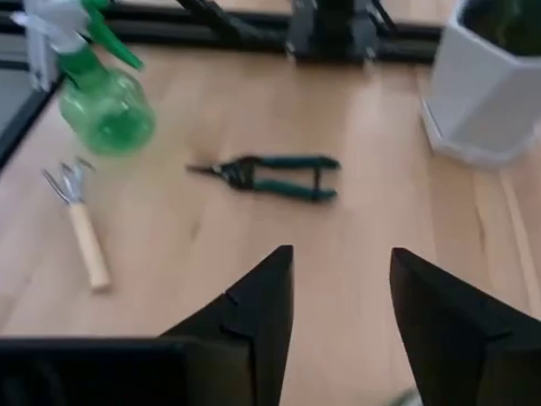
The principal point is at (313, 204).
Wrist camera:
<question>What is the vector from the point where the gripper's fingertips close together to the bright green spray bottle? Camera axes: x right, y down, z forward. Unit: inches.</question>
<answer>-9.0, -4.4, 10.9</answer>
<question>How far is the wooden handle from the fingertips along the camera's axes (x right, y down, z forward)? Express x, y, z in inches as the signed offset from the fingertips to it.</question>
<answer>-8.0, 2.0, 8.8</answer>
